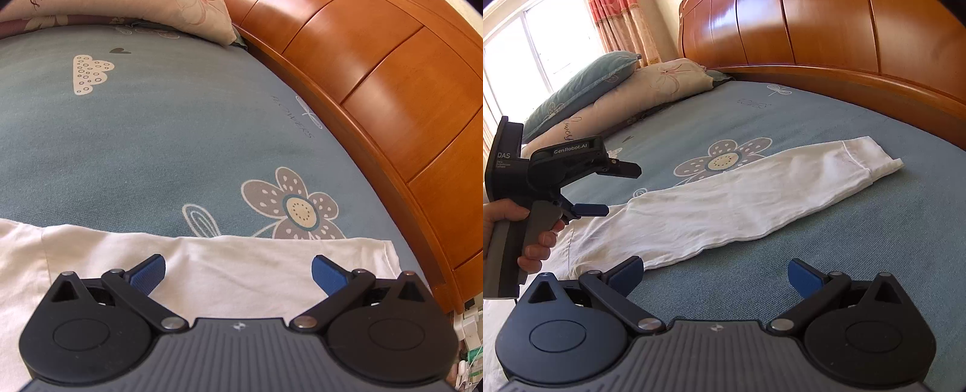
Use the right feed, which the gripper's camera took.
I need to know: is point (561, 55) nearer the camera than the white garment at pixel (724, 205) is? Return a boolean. false
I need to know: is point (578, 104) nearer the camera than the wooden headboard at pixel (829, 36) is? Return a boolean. false
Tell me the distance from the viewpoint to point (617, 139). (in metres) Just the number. 0.671
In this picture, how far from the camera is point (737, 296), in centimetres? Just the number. 16.7
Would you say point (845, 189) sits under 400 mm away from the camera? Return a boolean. true
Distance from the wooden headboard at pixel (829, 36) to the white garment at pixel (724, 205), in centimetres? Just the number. 43.2
